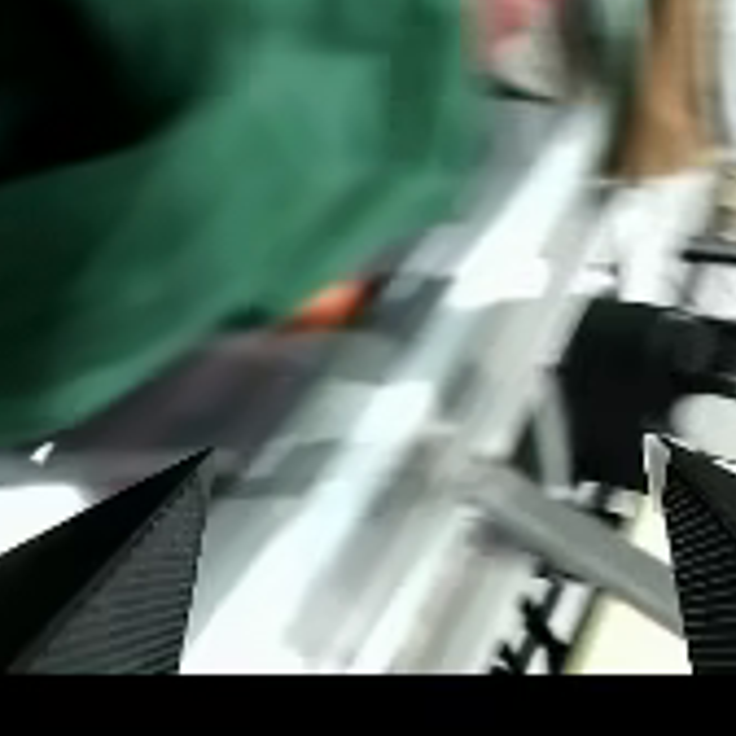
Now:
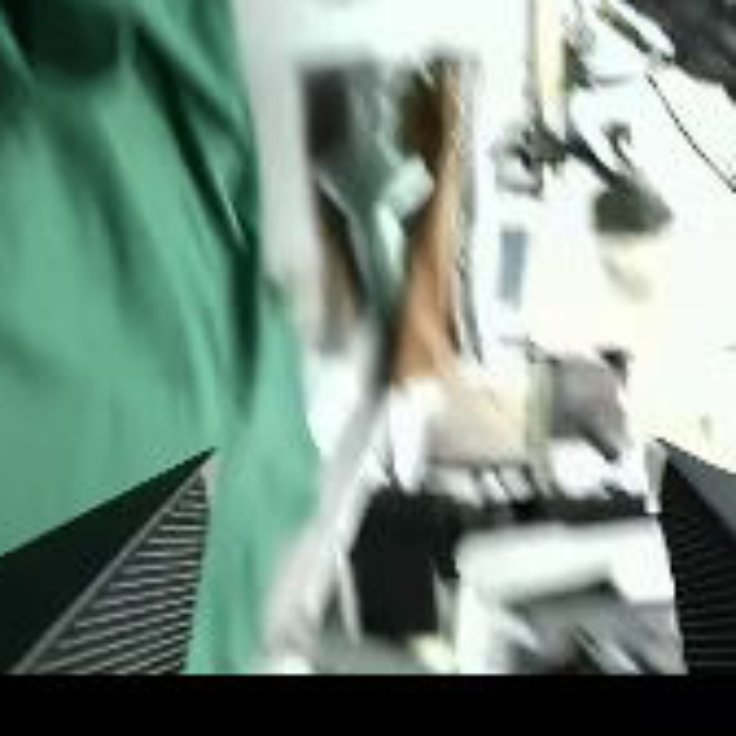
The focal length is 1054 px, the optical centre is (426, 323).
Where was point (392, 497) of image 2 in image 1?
[604, 309]
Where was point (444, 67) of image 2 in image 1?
out of view
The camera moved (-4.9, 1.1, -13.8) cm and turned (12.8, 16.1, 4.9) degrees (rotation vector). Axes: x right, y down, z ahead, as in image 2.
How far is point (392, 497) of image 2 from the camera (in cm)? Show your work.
Same point in image 1: (604, 309)
Lens distortion: small
Corrected for the turn = (604, 309) rotated by (-12.8, -16.1, -4.9) degrees = (314, 546)
Parallax in x = 314 - 392 = -78 px
Pixels from centre = 314 - 426 = -112 px
Depth = (focal length × move right - pixels from centre × move ahead) / parallax = (1054 × (-4.9) - (-112) × (-13.8)) / (-78) = (-5164.6 - 1545.6) / (-78) = -6710.2 / (-78) = 86.0 cm
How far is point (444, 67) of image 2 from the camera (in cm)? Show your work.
Same point in image 1: out of view, so can't triangulate
Estimated depth ≈ 98.6 cm
